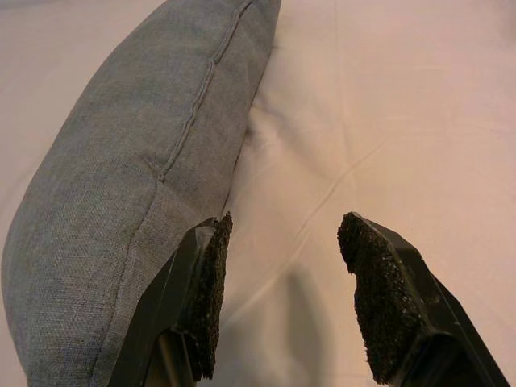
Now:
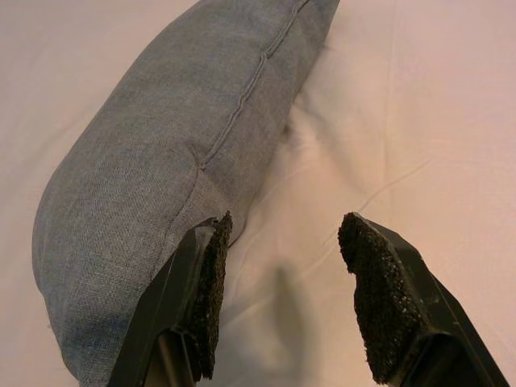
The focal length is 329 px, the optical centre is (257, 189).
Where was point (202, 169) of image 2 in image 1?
[161, 180]
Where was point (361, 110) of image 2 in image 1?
[317, 101]
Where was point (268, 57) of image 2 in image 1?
[216, 63]
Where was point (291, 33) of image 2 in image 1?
[237, 38]
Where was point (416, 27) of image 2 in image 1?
[359, 16]
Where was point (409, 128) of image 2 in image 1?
[365, 111]
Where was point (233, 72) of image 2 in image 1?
[182, 82]
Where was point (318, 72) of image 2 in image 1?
[271, 71]
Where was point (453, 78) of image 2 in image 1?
[400, 58]
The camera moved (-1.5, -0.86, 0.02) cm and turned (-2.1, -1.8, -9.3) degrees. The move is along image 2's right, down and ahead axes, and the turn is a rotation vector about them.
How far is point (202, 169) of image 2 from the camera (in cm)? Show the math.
In image 1: (161, 180)
Lens distortion: small
Without the rotation = (161, 180) rotated by (2.1, 1.8, 9.3) degrees = (176, 154)
Shift in x = 176 - 202 = -26 px
Pixels from centre = 176 - 257 = -81 px
Depth = (focal length * move right - pixels from centre * move ahead) / shift = (329 * (-1.5) - (-81) * 0.02) / (-26) = (-493.5 - (-1.62)) / (-26) = -491.88 / (-26) = 18.9 cm
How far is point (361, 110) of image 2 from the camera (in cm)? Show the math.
In image 1: (317, 101)
Lens distortion: small
Without the rotation = (317, 101) rotated by (2.1, 1.8, 9.3) degrees = (343, 99)
Shift in x = 343 - 361 = -18 px
Pixels from centre = 343 - 257 = 86 px
Depth = (focal length * move right - pixels from centre * move ahead) / shift = (329 * (-1.5) - 86 * 0.02) / (-18) = (-493.5 - 1.72) / (-18) = -495.22 / (-18) = 27.5 cm
